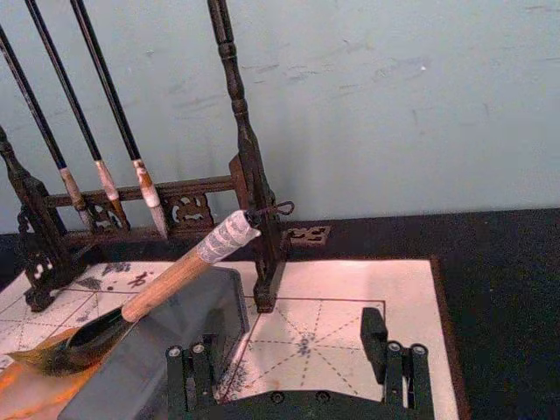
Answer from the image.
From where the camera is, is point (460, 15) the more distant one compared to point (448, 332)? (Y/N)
Y
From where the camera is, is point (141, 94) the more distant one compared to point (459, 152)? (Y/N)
Y
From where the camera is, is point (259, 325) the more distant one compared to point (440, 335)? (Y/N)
Y
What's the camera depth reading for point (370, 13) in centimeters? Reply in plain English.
It's about 31.1 cm away.
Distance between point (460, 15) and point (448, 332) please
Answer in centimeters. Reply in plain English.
The distance is about 26.4 cm.
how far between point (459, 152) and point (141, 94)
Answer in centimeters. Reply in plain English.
About 36.3 cm, straight-line.
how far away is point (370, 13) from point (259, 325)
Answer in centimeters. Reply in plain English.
About 29.3 cm.
